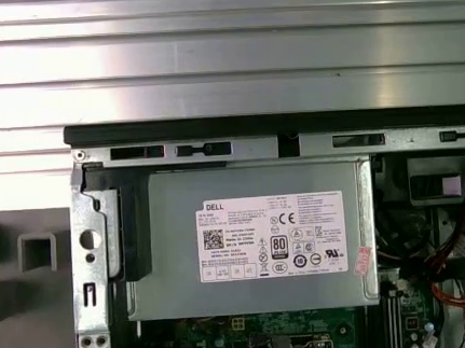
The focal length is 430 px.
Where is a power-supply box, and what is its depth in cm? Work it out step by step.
Pixel: (257, 237)
Edges: (152, 245), (360, 233)
Apparent size = √((360 − 152)² + (245 − 233)²) = 208 px
Physical size ≈ 10.9 cm
Depth = focal length × physical size ÷ apparent size = 430 × 10.9 ÷ 208 = 22.5 cm
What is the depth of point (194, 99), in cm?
38.4
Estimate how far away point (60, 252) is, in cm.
33.9
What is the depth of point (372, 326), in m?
0.36
